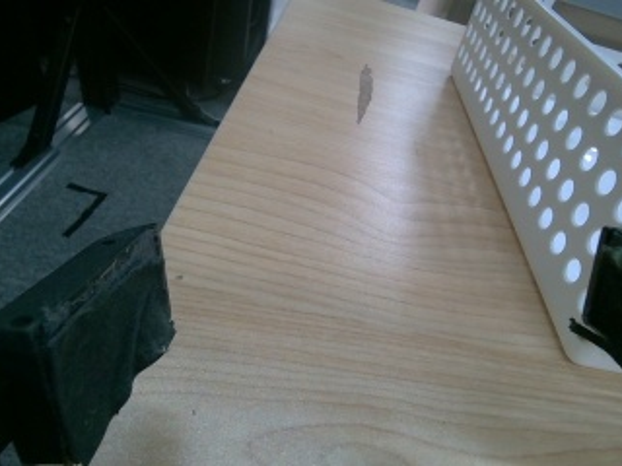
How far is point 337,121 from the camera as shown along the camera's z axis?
243mm

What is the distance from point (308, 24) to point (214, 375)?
1.033ft

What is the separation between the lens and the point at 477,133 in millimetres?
263

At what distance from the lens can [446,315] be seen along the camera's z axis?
15.6 centimetres

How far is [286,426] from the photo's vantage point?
4.57 inches

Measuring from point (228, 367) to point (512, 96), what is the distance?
0.20 metres

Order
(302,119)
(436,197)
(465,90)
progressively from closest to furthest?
(436,197) < (302,119) < (465,90)

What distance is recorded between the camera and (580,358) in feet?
0.48

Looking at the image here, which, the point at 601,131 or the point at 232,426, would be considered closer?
the point at 232,426

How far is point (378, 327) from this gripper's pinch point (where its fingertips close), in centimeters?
4.7

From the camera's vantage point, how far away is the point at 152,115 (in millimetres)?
1336

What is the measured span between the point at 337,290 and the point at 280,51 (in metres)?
0.21

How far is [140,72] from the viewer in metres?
1.32

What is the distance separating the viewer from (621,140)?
5.46 inches

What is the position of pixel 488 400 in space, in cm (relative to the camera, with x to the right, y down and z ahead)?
(5.8, 5.5, 13.3)

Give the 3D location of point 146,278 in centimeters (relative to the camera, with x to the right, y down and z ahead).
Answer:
(-3.1, 0.9, 8.1)

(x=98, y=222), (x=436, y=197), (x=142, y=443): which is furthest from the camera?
(x=98, y=222)

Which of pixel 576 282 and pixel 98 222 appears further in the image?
pixel 98 222

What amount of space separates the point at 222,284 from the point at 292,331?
0.096 ft

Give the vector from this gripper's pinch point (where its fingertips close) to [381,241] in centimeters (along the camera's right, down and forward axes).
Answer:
(1.5, 0.2, 6.7)

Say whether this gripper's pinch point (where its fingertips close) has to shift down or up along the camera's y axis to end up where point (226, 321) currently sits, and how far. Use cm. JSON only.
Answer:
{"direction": "down", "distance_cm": 2.6}

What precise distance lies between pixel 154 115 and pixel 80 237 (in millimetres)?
546

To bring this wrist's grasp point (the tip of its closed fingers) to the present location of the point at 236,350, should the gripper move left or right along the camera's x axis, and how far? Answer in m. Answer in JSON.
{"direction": "left", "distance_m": 0.038}

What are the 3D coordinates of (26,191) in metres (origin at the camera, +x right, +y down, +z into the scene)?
(-0.661, -0.097, 1.010)

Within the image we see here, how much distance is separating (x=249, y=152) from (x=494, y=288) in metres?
0.13

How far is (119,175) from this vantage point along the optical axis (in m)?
1.11
